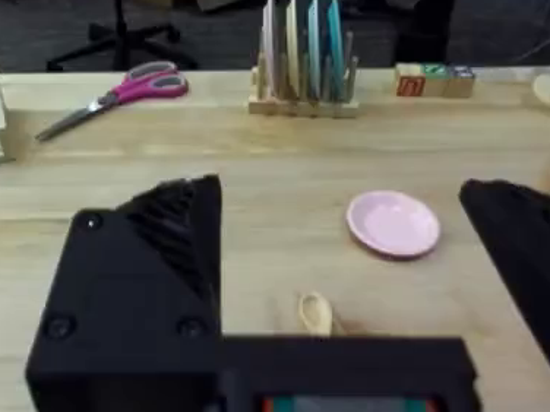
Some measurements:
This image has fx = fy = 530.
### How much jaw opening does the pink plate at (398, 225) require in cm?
7.8cm wide.

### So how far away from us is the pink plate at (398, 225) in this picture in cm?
Maybe 47.5cm.

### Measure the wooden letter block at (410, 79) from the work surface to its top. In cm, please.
It stands 3.0cm high.

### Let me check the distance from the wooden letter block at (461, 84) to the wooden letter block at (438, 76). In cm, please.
They're about 3.1cm apart.

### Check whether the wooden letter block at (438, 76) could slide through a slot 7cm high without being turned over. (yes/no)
yes

